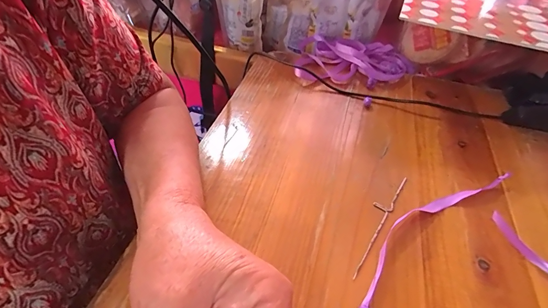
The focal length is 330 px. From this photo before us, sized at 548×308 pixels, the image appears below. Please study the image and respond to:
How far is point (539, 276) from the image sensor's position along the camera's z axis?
251 millimetres

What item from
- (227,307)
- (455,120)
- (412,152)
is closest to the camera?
(227,307)

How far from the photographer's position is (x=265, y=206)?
0.287 meters

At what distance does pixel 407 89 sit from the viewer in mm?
433

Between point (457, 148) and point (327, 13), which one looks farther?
point (327, 13)

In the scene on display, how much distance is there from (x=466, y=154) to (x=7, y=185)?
0.398 meters

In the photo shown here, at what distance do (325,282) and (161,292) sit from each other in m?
0.141

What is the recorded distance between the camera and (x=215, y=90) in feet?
1.982

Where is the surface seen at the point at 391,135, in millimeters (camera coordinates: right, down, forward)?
(132, -21, 368)

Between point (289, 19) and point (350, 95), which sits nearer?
point (350, 95)

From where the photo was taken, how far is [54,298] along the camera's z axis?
23.7 centimetres

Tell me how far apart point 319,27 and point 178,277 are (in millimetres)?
476

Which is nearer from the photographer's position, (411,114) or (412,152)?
(412,152)

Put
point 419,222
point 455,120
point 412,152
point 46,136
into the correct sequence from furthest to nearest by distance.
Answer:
point 455,120 > point 412,152 > point 419,222 > point 46,136

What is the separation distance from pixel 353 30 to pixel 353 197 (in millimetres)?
318

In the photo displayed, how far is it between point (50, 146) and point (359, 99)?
12.87 inches

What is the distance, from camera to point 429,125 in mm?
386

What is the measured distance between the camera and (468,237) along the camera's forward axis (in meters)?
0.274

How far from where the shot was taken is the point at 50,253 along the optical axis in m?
0.228

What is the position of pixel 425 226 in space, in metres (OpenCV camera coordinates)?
(0.129, 0.061, 0.279)

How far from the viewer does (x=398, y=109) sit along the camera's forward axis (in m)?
0.402

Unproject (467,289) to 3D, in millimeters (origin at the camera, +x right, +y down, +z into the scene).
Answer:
(142, 99, 240)

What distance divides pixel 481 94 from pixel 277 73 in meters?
0.276
